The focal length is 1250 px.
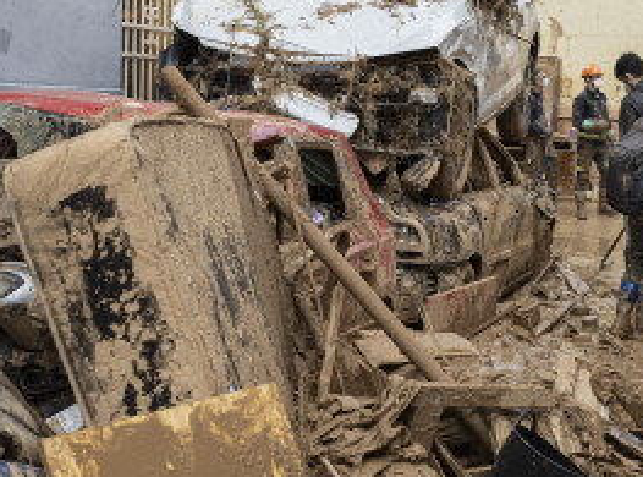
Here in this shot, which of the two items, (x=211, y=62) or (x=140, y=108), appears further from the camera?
(x=211, y=62)

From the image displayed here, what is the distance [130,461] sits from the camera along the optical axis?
2.91 metres

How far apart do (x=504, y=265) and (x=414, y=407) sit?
4.78 m

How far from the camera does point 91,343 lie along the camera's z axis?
10.6 ft

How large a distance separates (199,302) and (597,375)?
9.06ft

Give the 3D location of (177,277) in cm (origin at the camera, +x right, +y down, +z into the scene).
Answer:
(-38, 10, 332)

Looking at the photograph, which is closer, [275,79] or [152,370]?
[152,370]

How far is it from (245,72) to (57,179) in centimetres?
499

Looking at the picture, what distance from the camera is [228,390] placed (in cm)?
339

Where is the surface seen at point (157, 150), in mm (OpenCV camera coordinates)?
(-449, -241, 3474)

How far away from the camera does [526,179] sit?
32.9ft

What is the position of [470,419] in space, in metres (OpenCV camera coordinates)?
(0.53, 0.65, 4.45)

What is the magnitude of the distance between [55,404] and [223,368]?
2.69 ft

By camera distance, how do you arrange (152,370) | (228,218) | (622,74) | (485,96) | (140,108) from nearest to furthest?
(152,370) → (228,218) → (140,108) → (485,96) → (622,74)

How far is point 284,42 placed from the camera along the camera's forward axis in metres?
8.13

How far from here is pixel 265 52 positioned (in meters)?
7.98

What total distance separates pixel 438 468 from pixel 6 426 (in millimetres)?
1738

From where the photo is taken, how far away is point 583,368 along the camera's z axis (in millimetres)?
5217

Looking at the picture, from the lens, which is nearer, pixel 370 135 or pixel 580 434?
pixel 580 434

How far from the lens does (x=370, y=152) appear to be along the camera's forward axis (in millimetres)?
7858

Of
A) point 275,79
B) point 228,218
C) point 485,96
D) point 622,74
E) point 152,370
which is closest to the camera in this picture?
point 152,370

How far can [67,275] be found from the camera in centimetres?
322

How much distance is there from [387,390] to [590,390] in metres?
1.11
